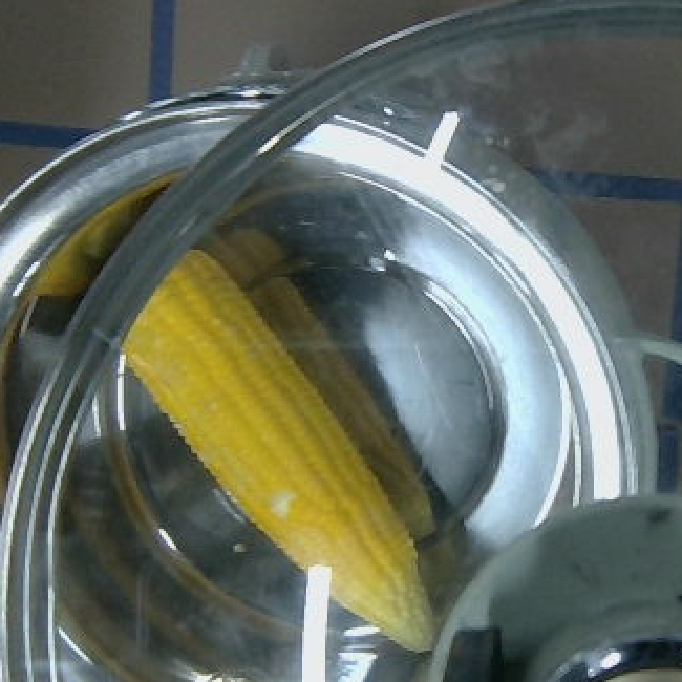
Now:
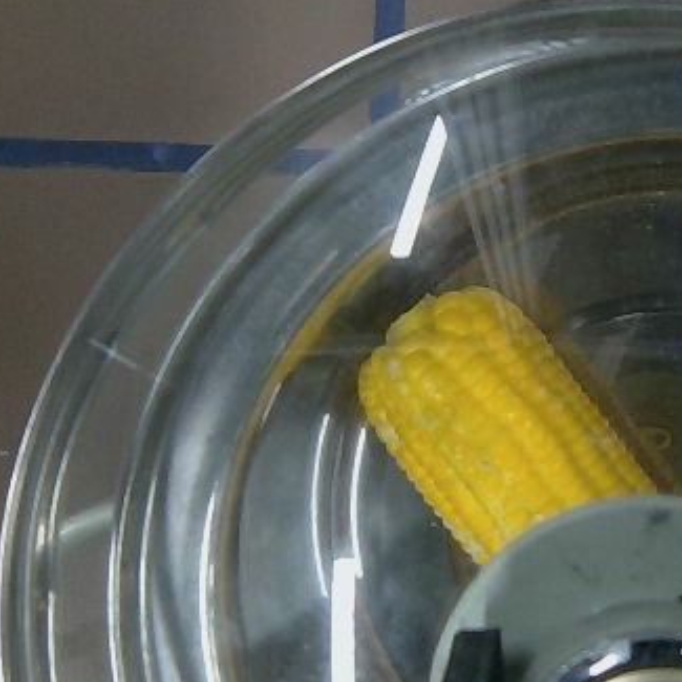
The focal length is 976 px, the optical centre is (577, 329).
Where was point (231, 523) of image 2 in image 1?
[2, 395]
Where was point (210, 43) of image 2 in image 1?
[28, 43]
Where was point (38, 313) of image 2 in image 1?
out of view
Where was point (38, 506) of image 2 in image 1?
out of view
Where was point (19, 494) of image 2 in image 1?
out of view
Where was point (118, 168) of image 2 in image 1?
out of view
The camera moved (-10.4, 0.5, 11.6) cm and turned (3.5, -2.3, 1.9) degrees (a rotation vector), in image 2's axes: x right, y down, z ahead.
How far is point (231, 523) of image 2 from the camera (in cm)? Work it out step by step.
In image 1: (2, 395)
Lens distortion: small
Corrected for the turn = (2, 395) rotated by (-3.5, 2.3, -1.9) degrees = (53, 471)
Shift in x = 53 − 231 = -178 px
Pixels from centre = 53 − 577 = -524 px
Depth = (focal length × move right − pixels from centre × move ahead) ÷ shift = (976 × (-10.4) − (-524) × 11.6) ÷ (-178) = (-10150.4 − (-6078.4)) ÷ (-178) = -4072 ÷ (-178) = 22.9 cm
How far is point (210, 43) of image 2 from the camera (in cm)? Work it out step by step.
In image 1: (28, 43)
Lens distortion: small
Corrected for the turn = (28, 43) rotated by (-3.5, 2.3, -1.9) degrees = (78, 129)
Shift in x = 78 − 210 = -132 px
Pixels from centre = 78 − 577 = -499 px
Depth = (focal length × move right − pixels from centre × move ahead) ÷ shift = (976 × (-10.4) − (-499) × 11.6) ÷ (-132) = (-10150.4 − (-5788.4)) ÷ (-132) = -4362 ÷ (-132) = 33.0 cm
